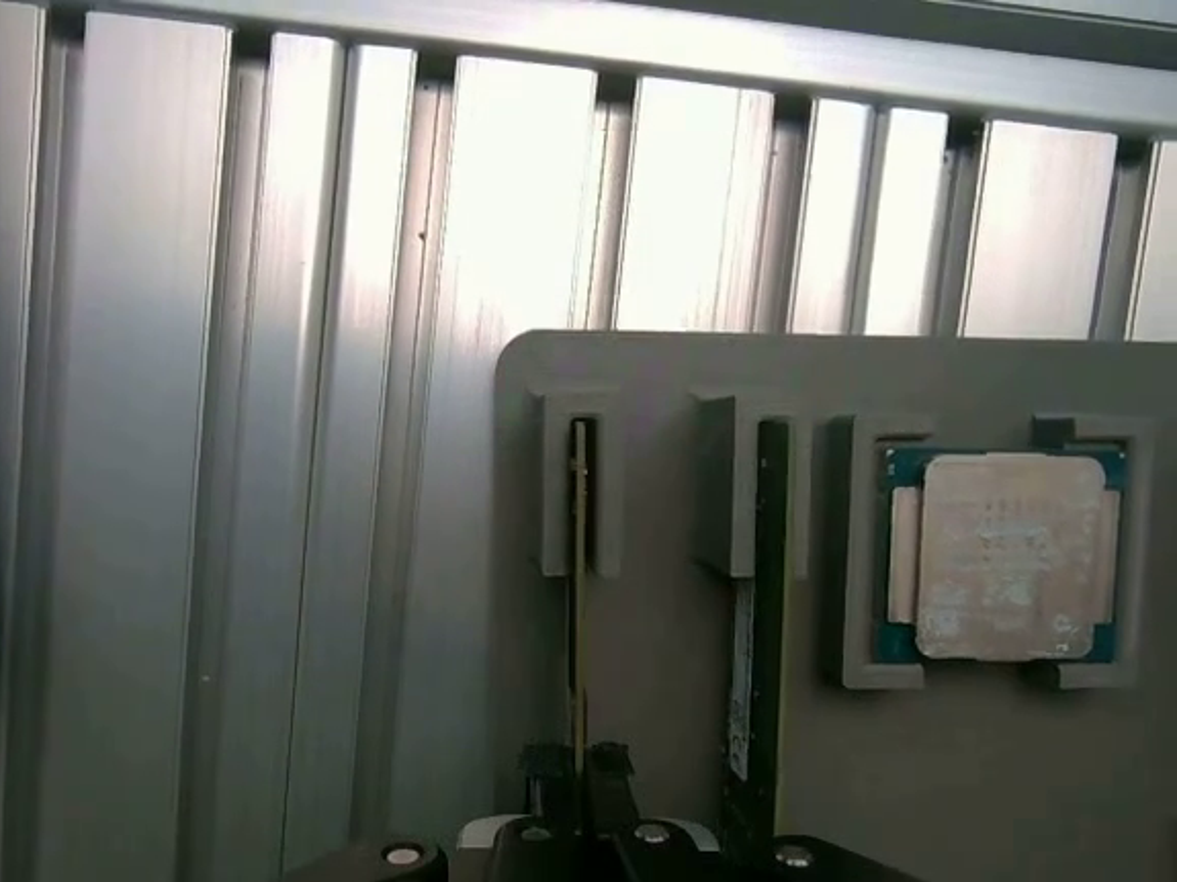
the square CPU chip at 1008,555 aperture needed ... 4.9 cm
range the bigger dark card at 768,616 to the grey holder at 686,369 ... 5.6 cm
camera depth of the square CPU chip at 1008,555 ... 16.5 cm
